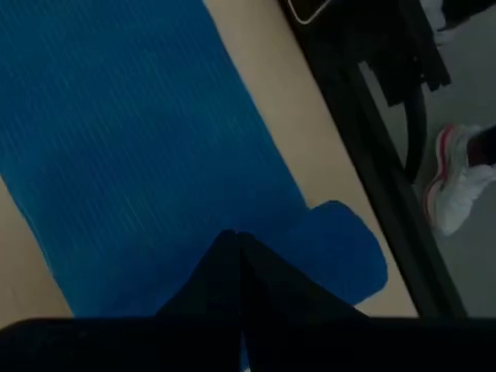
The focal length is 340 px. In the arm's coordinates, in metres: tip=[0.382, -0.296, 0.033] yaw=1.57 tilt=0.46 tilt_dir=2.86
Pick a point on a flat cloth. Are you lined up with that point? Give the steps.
Flat cloth: pixel (184, 223)
Spot straight below the gripper: (225, 242)
Error right in the image ≈ -0.016 m
Error up in the image ≈ 0.008 m
Image right, in the arm's axes = (cos(yaw), sin(yaw)) = (cos(1.57), sin(1.57)) = (0.001, 1.000)
Image up, in the arm's axes = (-sin(yaw), cos(yaw)) = (-1.000, 0.001)
Move = error right × image right + error up × image up = -0.016 × (0.001, 1.000) + 0.008 × (-1.000, 0.001) = (-0.008, -0.016) m
New position = tip + move = (0.382, -0.296) + (-0.008, -0.016) = (0.374, -0.312) m
Distance to move = √((-0.008)² + (-0.016)²) = 0.018 m
Lined up (within 0.02 m)? 0.018 < 0.02, so yes
